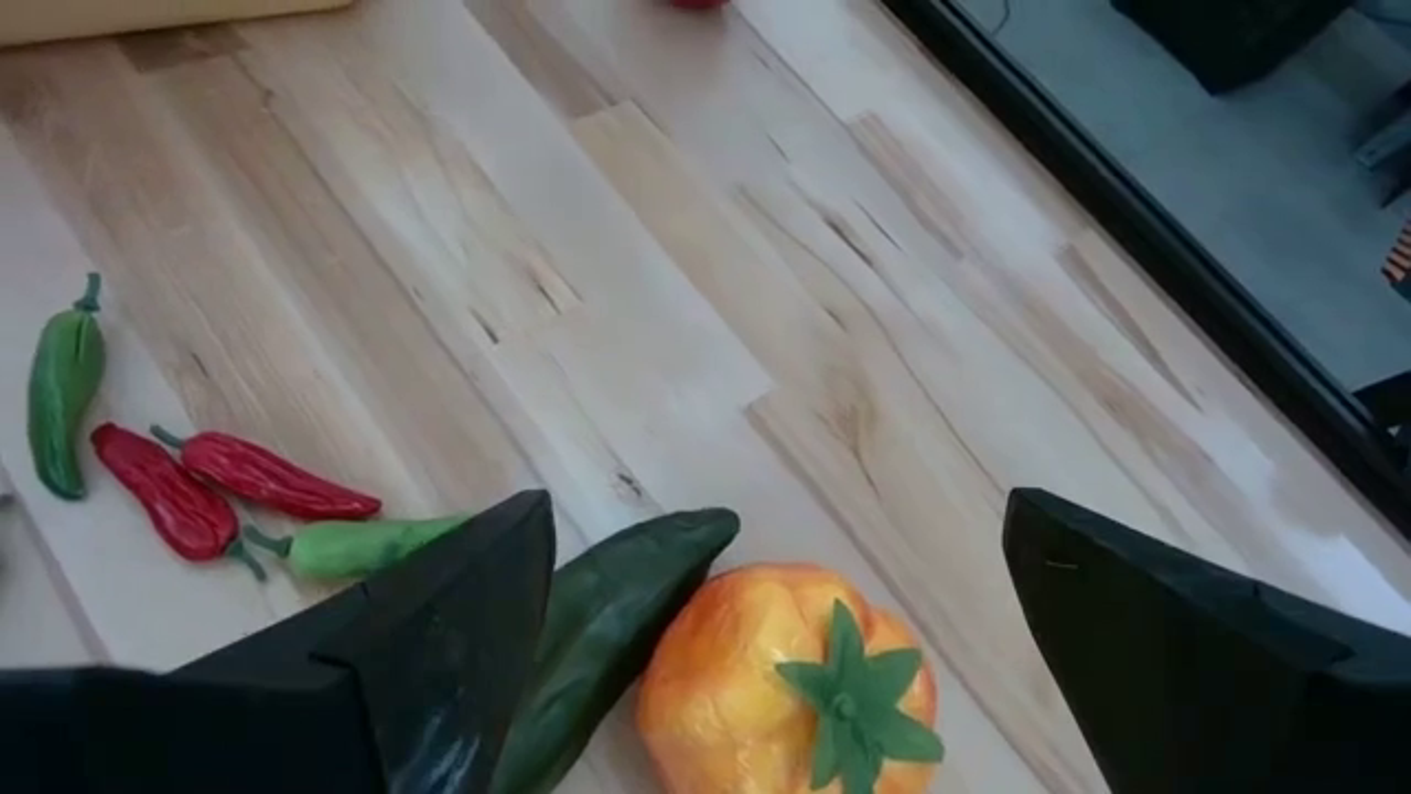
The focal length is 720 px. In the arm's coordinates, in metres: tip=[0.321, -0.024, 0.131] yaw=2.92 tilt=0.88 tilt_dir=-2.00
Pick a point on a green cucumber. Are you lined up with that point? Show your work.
Green cucumber: at (611, 629)
Spot straight below the gripper: (667, 638)
Offset right in the picture ≈ -0.014 m
Offset up in the picture ≈ 0.004 m
Picture right, in the arm's axes = (cos(yaw), sin(yaw)) = (cos(2.92), sin(2.92)) = (-0.976, 0.220)
Picture up, in the arm's axes = (-sin(yaw), cos(yaw)) = (-0.220, -0.976)
Move = offset right × picture right + offset up × picture up = -0.014 × (-0.976, 0.220) + 0.004 × (-0.220, -0.976) = (0.013, -0.007) m
Goal = tip + move = (0.321, -0.024) + (0.013, -0.007) = (0.334, -0.031) m
Length of the move = √(0.013² + (-0.007)²) = 0.015 m
Lined up (within 0.02 m)? 0.015 < 0.02, so yes
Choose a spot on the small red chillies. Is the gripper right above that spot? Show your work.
Small red chillies: at (179, 497)
Spot straight below the gripper: (667, 638)
Offset right in the picture ≈ -0.138 m
Offset up in the picture ≈ 0.035 m
Picture right, in the arm's axes = (cos(yaw), sin(yaw)) = (cos(2.92), sin(2.92)) = (-0.976, 0.220)
Picture up, in the arm's axes = (-sin(yaw), cos(yaw)) = (-0.220, -0.976)
Move = offset right × picture right + offset up × picture up = -0.138 × (-0.976, 0.220) + 0.035 × (-0.220, -0.976) = (0.127, -0.065) m
Goal = tip + move = (0.321, -0.024) + (0.127, -0.065) = (0.448, -0.089) m
Length of the move = √(0.127² + (-0.065)²) = 0.143 m
Lined up (within 0.02 m)? 0.143 ≥ 0.02, so no
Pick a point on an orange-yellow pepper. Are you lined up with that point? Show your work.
Orange-yellow pepper: at (805, 678)
Spot straight below the gripper: (667, 638)
Offset right in the picture ≈ 0.030 m
Offset up in the picture ≈ -0.013 m
Picture right, in the arm's axes = (cos(yaw), sin(yaw)) = (cos(2.92), sin(2.92)) = (-0.976, 0.220)
Picture up, in the arm's axes = (-sin(yaw), cos(yaw)) = (-0.220, -0.976)
Move = offset right × picture right + offset up × picture up = 0.030 × (-0.976, 0.220) + (-0.013) × (-0.220, -0.976) = (-0.026, 0.019) m
Goal = tip + move = (0.321, -0.024) + (-0.026, 0.019) = (0.295, -0.005) m
Length of the move = √((-0.026)² + 0.019²) = 0.032 m
Lined up (within 0.02 m)? 0.032 ≥ 0.02, so no
